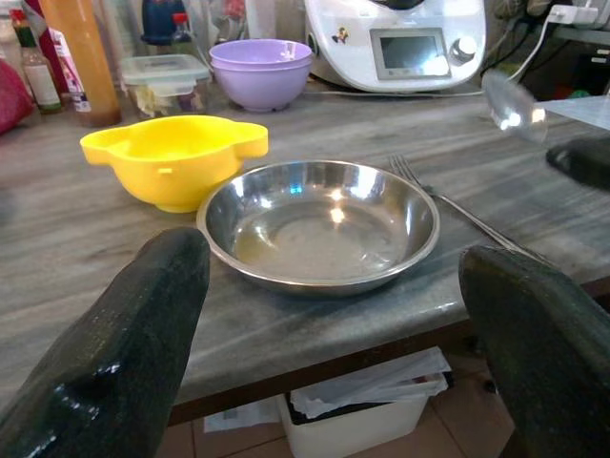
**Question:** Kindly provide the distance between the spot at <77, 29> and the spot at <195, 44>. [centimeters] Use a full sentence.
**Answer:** distance from the spot at <77, 29> to the spot at <195, 44> is roughly 23.5 centimeters

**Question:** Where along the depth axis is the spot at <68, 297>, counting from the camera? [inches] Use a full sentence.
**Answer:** The camera sees the spot at <68, 297> at a depth of 9.3 inches.

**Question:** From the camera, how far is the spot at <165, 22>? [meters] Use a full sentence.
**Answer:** Relative to the camera, the spot at <165, 22> sits at a depth of 0.618 meters.

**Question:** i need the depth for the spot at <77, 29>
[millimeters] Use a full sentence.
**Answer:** Along the camera's viewing axis, the spot at <77, 29> is 436 millimeters out.

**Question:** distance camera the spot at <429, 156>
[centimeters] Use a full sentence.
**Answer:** The spot at <429, 156> lies at roughly 42.0 centimeters from the camera.

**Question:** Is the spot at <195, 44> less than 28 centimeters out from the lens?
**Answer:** nope

